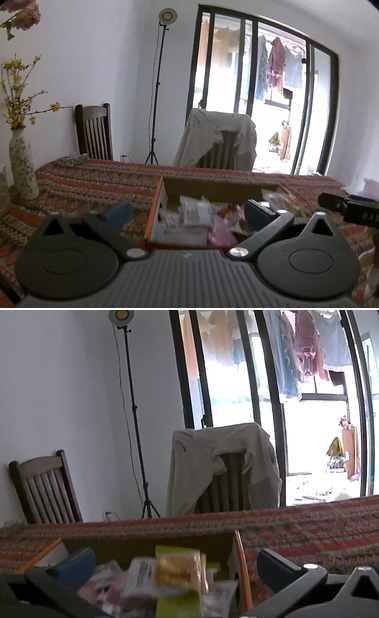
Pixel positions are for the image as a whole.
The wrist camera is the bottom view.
point 215,601 camera range (m):
0.220
viewer distance to the yellow packet near 181,569 (m):
0.233
depth to point 300,551 (m):
0.406
3D dist the yellow packet near 181,569 to point 300,551 (m):
0.281
point 78,381 depth from viewpoint (m):
1.451
point 251,325 distance from lens (m):
1.922
